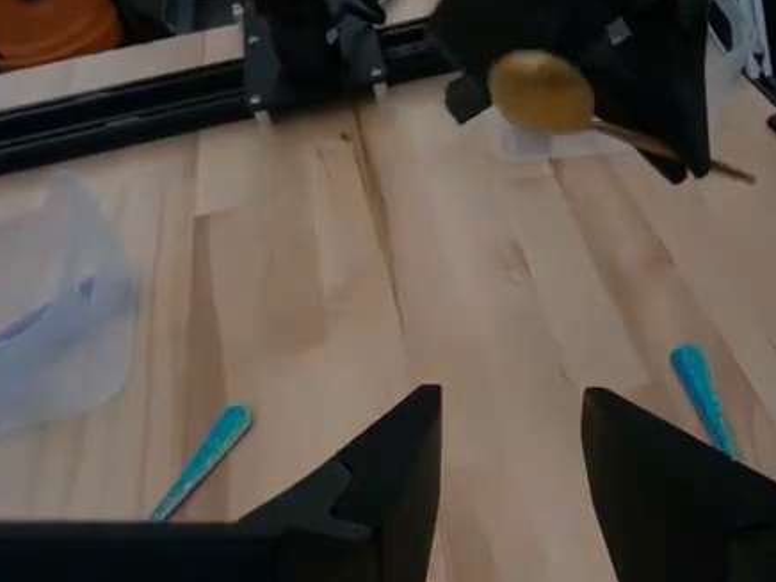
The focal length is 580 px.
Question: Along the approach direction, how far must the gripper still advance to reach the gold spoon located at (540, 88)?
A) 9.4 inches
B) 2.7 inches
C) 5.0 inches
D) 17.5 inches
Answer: C

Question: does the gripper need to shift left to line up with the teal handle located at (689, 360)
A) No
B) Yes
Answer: A

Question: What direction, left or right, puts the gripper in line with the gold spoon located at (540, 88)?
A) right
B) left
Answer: A

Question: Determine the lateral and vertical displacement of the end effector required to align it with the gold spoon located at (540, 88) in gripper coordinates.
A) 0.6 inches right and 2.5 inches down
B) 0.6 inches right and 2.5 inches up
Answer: B

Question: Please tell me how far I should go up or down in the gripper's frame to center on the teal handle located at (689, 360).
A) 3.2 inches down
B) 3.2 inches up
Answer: A

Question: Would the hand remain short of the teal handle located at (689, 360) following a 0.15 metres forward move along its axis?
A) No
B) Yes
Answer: B

